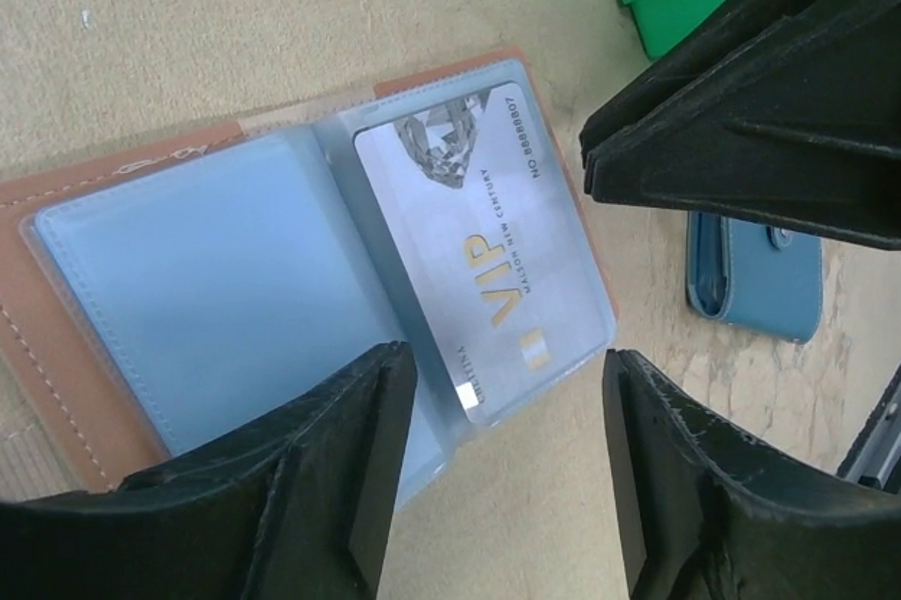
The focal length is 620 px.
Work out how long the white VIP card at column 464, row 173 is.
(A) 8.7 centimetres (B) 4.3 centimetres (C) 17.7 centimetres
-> (A)
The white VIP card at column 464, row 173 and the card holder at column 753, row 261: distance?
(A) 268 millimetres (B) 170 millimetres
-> (B)
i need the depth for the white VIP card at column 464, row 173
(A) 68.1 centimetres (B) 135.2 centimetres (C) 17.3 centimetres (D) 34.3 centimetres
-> (C)
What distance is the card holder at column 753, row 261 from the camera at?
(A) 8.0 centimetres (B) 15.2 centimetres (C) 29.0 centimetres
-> (C)
